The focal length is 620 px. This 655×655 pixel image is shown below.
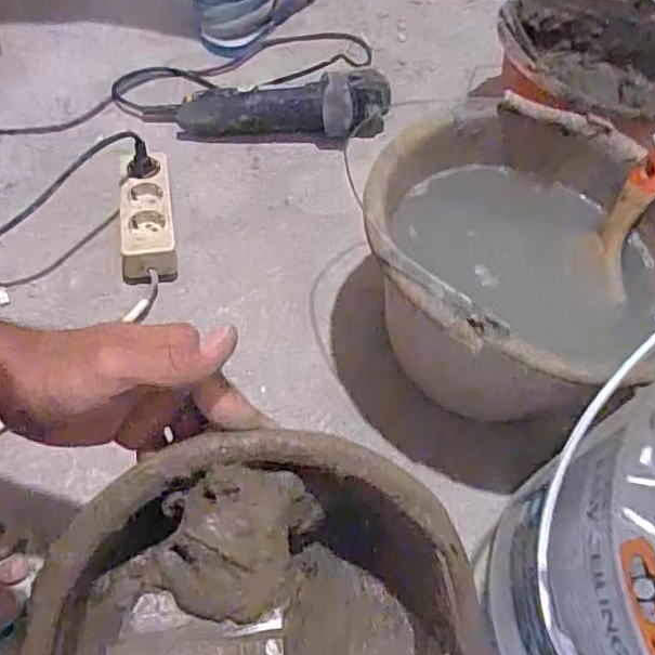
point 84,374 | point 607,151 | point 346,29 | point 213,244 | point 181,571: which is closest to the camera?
point 84,374

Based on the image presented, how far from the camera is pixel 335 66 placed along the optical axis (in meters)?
0.75

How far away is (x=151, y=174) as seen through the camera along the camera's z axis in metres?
0.68

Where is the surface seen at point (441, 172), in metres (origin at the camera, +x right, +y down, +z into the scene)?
(0.110, -0.155, 0.599)

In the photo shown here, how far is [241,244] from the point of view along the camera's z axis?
0.70 m

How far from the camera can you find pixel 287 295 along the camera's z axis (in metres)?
0.67

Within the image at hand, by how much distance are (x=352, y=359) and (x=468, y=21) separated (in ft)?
2.03

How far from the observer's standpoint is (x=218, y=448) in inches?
13.46

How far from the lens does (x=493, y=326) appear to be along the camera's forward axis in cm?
43.7

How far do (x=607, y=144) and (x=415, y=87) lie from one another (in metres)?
0.39

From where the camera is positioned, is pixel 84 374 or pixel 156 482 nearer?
pixel 84 374

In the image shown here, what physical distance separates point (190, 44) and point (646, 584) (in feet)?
2.73

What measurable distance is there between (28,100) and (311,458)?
2.415 ft

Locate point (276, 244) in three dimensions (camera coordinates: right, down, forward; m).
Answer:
(-0.061, -0.100, 0.706)

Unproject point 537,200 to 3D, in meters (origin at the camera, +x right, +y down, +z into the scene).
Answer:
(0.196, -0.123, 0.587)

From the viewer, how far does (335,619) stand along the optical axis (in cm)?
41.0

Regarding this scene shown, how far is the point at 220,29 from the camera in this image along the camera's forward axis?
2.803ft

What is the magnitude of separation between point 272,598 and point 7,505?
0.32 meters

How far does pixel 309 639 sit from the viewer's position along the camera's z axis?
1.347 ft

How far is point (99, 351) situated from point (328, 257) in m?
0.43

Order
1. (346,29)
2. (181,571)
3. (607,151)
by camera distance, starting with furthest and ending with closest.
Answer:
(346,29) → (607,151) → (181,571)

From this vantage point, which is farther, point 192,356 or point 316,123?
point 316,123

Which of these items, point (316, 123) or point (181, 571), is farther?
point (316, 123)
